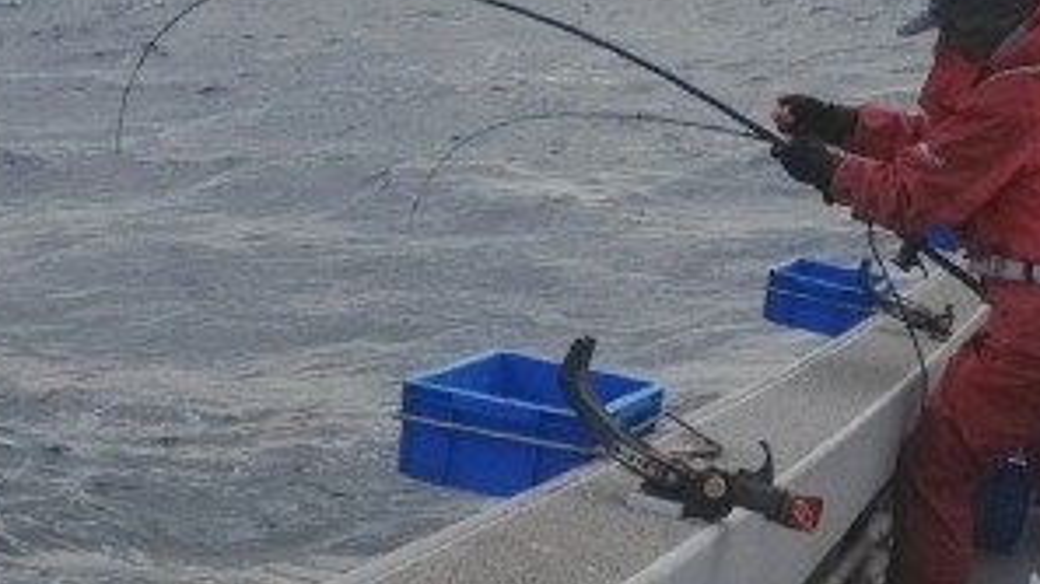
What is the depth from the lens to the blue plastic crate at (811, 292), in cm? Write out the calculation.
Edges: (762, 297), (874, 297)
True size across the view ≈ 39.6 cm
Size in pixels = 874 − 762 = 112 px
Focal length ≈ 1760 px
Depth = focal length × true size / size in pixels = 1760 × 39.6 / 112 = 622.3 cm
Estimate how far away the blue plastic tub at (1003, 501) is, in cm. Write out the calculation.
Edges: (1016, 459), (992, 556)
True size across the view ≈ 32.5 cm
Size in pixels = √((1016 − 992)² + (556 − 459)²) = 100 px
Depth = focal length × true size / size in pixels = 1760 × 32.5 / 100 = 572.0 cm
